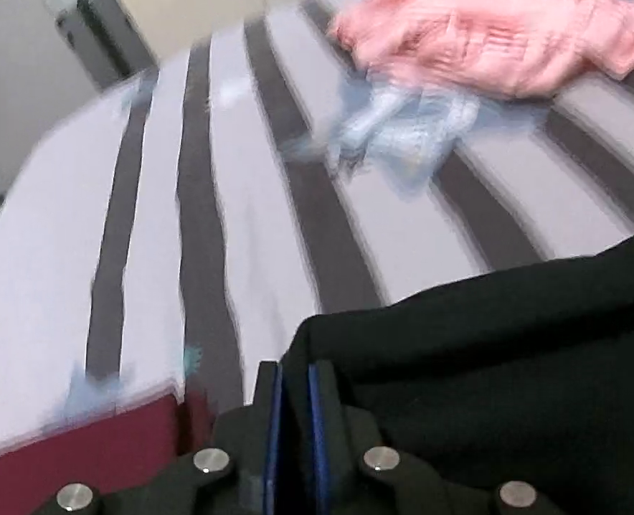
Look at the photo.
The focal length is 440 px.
Q1. How far away does the point at (4, 133) sit from the point where this was shot, in centimetres? A rough figure will do. Say it as you would aloud.
A1. one hundred seventy-seven centimetres

Q2. what is distance of the bed at (163, 232) to the camera
(Unit: centimetres) A rough figure will do. Say it as you would aloud.
A2. forty-four centimetres

Q3. Can you tell how far the point at (315, 303) is from the camera, in centimetres? A rough figure will do. Say it as you would aloud.
A3. thirty-one centimetres

Q4. Which is further into the scene, the point at (203, 126) or the point at (115, 239)?
A4. the point at (203, 126)

Q5. Range to the point at (207, 275), in centimetres? A rough figure will do. Say it as you would aloud.
A5. thirty-seven centimetres

Q6. How far into the scene is the point at (96, 309), counting from the camera, in centimetres? A rough figure will do. Say it as you would aloud.
A6. forty centimetres

Q7. the depth at the point at (11, 329), in centimetres? A rough figure will do. Say it as you would aloud.
A7. forty-three centimetres

